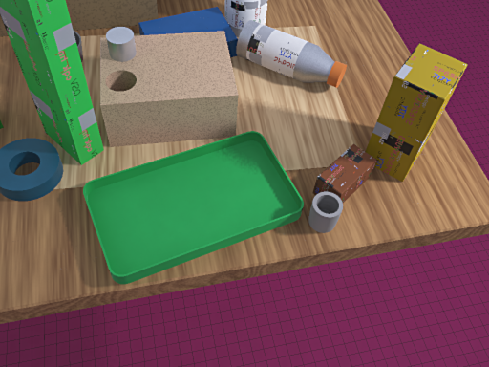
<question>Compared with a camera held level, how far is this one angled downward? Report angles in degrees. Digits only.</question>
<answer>54</answer>
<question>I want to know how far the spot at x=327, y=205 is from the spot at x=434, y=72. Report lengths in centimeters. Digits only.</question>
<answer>16.8</answer>
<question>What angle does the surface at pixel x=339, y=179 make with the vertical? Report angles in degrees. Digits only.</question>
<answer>90</answer>
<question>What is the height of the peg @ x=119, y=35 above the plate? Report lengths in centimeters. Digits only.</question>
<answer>2.5</answer>
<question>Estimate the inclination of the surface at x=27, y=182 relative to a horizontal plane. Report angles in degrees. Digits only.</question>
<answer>0</answer>
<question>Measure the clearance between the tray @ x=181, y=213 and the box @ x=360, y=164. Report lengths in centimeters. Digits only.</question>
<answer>2.1</answer>
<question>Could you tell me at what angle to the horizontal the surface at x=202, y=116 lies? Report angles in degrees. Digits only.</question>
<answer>90</answer>
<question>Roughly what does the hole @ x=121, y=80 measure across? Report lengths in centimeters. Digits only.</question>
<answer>3.3</answer>
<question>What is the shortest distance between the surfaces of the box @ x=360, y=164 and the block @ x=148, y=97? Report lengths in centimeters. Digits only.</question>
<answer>11.6</answer>
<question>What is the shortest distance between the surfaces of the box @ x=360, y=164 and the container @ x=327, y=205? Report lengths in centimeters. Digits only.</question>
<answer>0.5</answer>
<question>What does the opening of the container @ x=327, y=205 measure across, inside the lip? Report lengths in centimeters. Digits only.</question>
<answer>2.3</answer>
